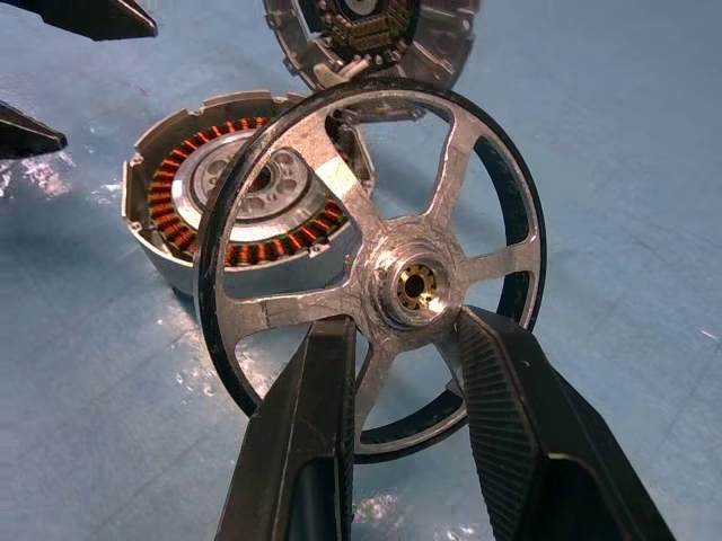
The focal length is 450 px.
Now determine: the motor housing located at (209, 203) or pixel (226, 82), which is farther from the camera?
pixel (226, 82)
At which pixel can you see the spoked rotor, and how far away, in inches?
(372, 265), 3.7 inches
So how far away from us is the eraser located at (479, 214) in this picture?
no eraser in this image
